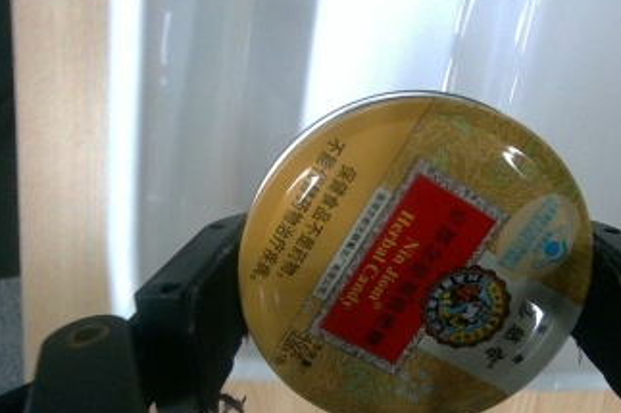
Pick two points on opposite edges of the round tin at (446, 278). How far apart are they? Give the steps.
Real size ~ 5.9 cm
Opposite edges: (262, 186), (566, 338)
Apparent size = sqrt((566 - 262)**2 + (338 - 186)**2) = 340 px
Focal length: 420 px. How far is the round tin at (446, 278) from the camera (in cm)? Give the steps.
Depth = focal length * real size / apparent size = 420 * 5.9 / 340 = 7.3 cm
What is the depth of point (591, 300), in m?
0.08
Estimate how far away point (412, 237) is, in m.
0.07
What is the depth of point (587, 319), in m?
0.08
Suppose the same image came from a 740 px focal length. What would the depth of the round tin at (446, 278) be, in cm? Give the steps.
Depth = focal length * real size / apparent size = 740 * 5.9 / 340 = 12.8 cm
